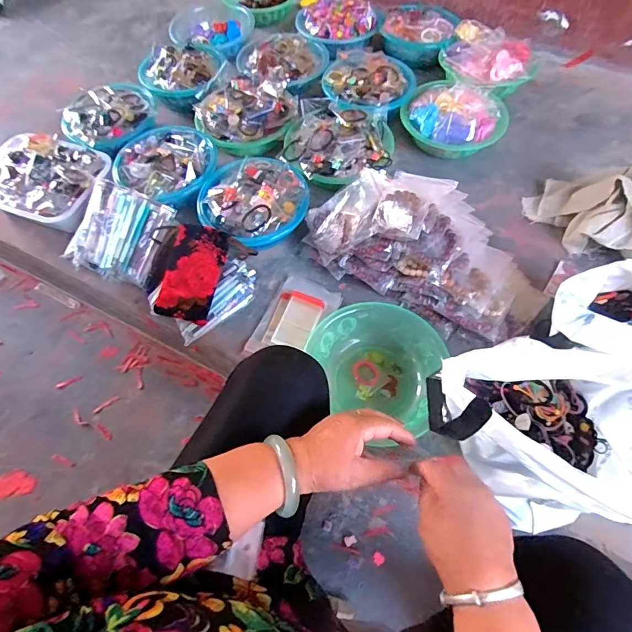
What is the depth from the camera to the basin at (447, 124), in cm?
93.9
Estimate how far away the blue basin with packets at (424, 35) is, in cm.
109.3
